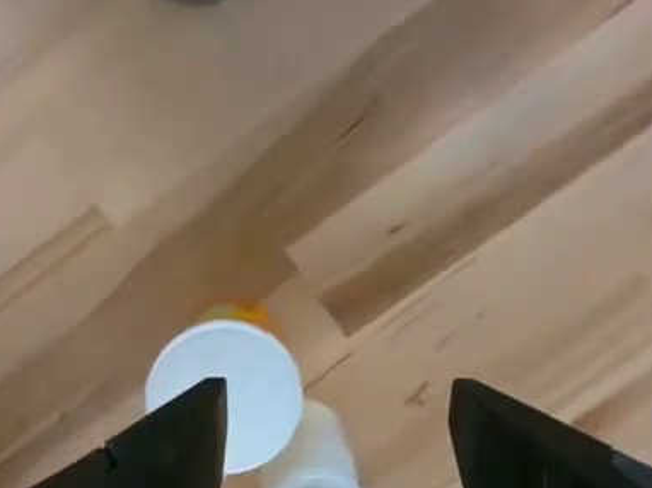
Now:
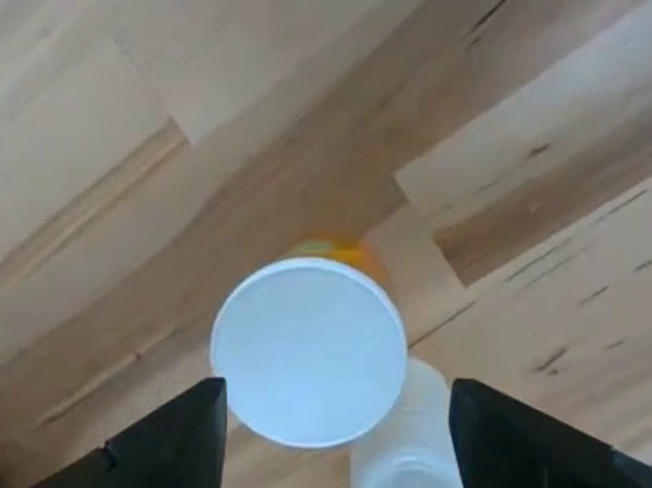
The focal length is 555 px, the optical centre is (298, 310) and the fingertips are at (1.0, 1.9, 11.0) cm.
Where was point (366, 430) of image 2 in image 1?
[271, 457]
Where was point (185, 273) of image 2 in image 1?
[106, 339]
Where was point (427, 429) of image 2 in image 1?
[324, 453]
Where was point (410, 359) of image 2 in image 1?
[305, 399]
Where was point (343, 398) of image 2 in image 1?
[254, 429]
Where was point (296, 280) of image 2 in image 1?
[215, 338]
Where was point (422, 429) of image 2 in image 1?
[319, 453]
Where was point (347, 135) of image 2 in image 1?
[246, 219]
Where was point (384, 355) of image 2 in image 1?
[286, 396]
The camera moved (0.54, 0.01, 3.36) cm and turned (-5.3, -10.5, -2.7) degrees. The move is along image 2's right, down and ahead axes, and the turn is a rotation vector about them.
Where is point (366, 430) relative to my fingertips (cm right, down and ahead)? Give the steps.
Match in image 1: (271, 457)
Lens distortion: small
With the camera's turn undone = (271, 457) rotated by (5.3, 10.5, 2.7) degrees = (367, 405)
Shift in y = 405 − 430 = -25 px
Pixels from centre = 405 − 310 = 95 px
Depth = (focal length × move down − pixels from centre × move ahead) ÷ shift = (555 × 0.01 − 95 × 3.36) ÷ (-25) = (5.55 − 319.2) ÷ (-25) = -313.65 ÷ (-25) = 12.5 cm
Right of the camera = (x − centre x) × depth ÷ focal length = (366 − 298) × 12.5 ÷ 555 = 1.5 cm
Down from the camera = (y − centre y) × depth ÷ focal length = (430 − 310) × 12.5 ÷ 555 = 2.7 cm
Offset = (right, down, depth) − fingertips = (1.5, 2.7, 12.5) − (1.0, 1.9, 11.0) = (0.5, 0.8, 1.5) cm
Between the fingers? maybe
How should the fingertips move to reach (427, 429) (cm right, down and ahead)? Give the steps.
Match in image 1: (324, 453)
Lens distortion: small
With the camera's turn undone = (324, 453) rotated by (5.3, 10.5, 2.7) degrees = (421, 406)
Shift in y = 406 − 429 = -23 px
Pixels from centre = 406 − 310 = 96 px
Depth = (focal length × move down − pixels from centre × move ahead) ÷ shift = (555 × 0.01 − 96 × 3.36) ÷ (-23) = (5.55 − 322.56) ÷ (-23) = -317.01 ÷ (-23) = 13.8 cm
Right of the camera = (x − centre x) × depth ÷ focal length = (427 − 298) × 13.8 ÷ 555 = 3.2 cm
Down from the camera = (y − centre y) × depth ÷ focal length = (429 − 310) × 13.8 ÷ 555 = 3.0 cm
Offset = (right, down, depth) − fingertips = (3.2, 3.0, 13.8) − (1.0, 1.9, 11.0) = (2.2, 1.1, 2.8) cm
Between the fingers? no
